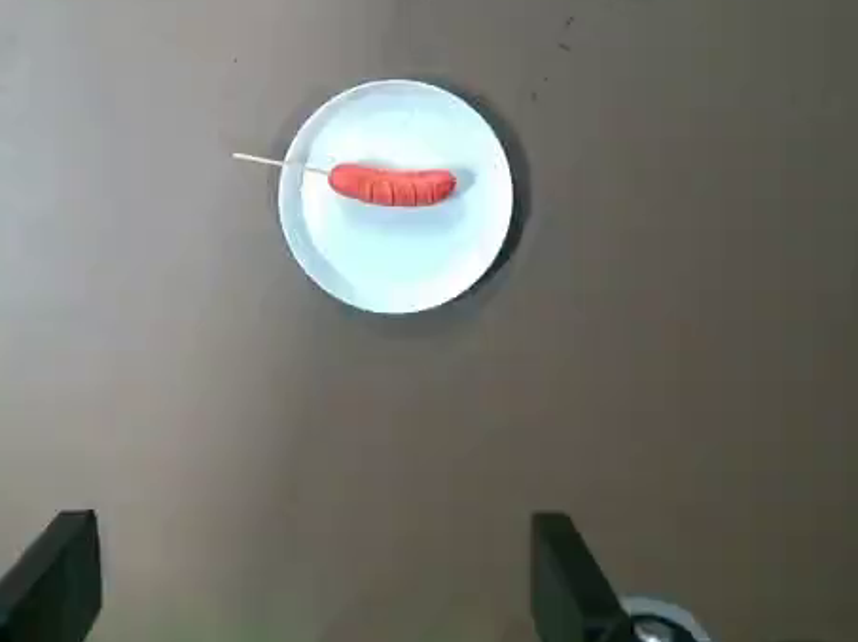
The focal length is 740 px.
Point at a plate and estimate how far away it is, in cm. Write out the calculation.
Location: (385, 260)
Edge pixels: (279, 196), (512, 196)
Size in pixels = 512 − 279 = 233 px
Physical size ≈ 18.5 cm
Depth = focal length × physical size ÷ size in pixels = 740 × 18.5 ÷ 233 = 58.8 cm
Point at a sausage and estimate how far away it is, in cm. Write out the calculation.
Location: (360, 182)
Edge pixels: (330, 182), (452, 190)
Size in pixels = √((452 − 330)² + (190 − 182)²) = 122 px
Physical size ≈ 9.5 cm
Depth = focal length × physical size ÷ size in pixels = 740 × 9.5 ÷ 122 = 57.6 cm
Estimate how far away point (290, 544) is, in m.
0.65
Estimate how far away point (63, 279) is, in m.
0.62
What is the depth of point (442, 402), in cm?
62.3
